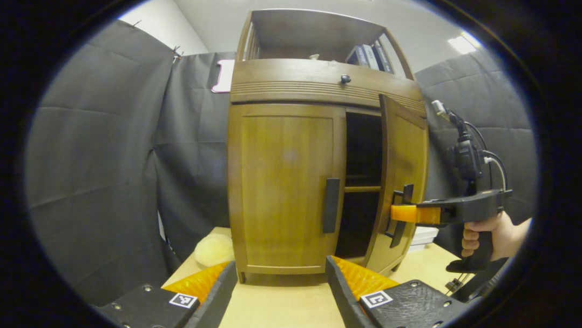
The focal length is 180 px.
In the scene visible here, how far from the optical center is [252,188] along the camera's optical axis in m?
0.510

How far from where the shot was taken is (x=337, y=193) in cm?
49.5

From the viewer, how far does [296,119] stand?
502 mm

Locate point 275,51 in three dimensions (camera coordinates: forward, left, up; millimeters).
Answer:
(834, 77, 781)

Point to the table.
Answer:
[280,324]

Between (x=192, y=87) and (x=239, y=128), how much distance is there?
1013mm

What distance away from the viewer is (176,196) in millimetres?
1018

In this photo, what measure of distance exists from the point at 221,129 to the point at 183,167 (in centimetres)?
40.6

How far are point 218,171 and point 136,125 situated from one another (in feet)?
2.270

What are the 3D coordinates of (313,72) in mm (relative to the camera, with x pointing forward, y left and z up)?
(497, -80, 345)

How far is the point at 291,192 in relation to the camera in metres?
0.514

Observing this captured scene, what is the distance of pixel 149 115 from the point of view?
0.839 metres

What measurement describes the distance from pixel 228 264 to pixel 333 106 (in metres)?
0.521

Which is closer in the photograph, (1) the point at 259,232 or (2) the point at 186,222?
(1) the point at 259,232

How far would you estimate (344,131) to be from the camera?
19.76 inches

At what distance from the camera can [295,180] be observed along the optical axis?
51.3 cm

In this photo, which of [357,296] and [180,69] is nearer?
[357,296]

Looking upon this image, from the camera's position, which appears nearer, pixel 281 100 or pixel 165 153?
pixel 281 100
